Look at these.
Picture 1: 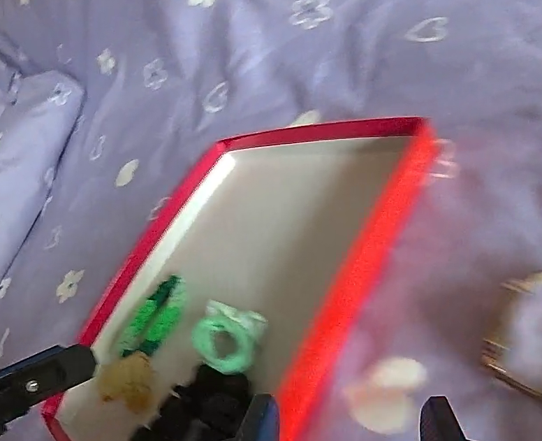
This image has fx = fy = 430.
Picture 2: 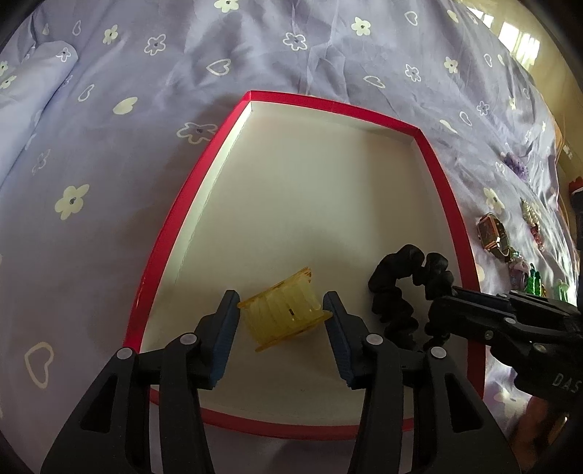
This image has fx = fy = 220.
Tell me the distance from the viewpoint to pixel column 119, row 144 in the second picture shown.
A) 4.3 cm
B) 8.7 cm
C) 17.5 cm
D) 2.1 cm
C) 17.5 cm

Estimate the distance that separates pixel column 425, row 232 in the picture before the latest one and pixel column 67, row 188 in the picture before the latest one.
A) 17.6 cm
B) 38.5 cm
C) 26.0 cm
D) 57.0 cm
D) 57.0 cm

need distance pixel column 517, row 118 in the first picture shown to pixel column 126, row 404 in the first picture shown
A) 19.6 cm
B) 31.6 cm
B) 31.6 cm

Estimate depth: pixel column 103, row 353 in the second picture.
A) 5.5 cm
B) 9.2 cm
B) 9.2 cm

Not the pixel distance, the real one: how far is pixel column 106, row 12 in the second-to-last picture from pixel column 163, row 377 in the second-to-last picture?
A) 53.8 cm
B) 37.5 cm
A) 53.8 cm

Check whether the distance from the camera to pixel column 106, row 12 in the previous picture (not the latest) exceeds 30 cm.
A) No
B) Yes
B) Yes

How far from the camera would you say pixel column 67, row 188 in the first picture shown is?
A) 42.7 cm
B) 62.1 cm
B) 62.1 cm

